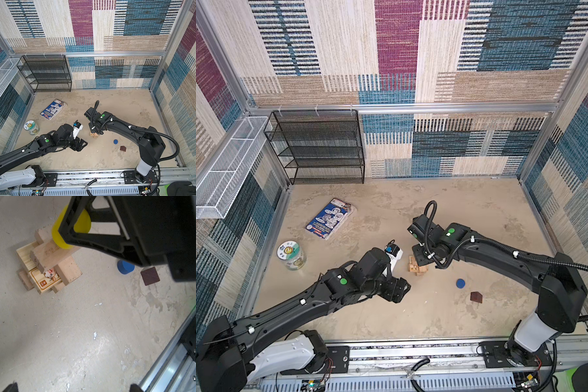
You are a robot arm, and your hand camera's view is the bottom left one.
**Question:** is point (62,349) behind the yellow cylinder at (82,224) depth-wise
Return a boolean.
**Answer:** true

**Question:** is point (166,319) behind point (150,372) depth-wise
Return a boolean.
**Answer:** true

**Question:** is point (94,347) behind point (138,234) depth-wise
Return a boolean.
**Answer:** true

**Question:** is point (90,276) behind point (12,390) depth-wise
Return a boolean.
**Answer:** true

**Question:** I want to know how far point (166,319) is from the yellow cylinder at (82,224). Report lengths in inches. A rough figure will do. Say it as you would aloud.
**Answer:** eleven inches

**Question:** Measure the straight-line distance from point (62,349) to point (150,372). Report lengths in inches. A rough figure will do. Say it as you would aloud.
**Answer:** seven inches

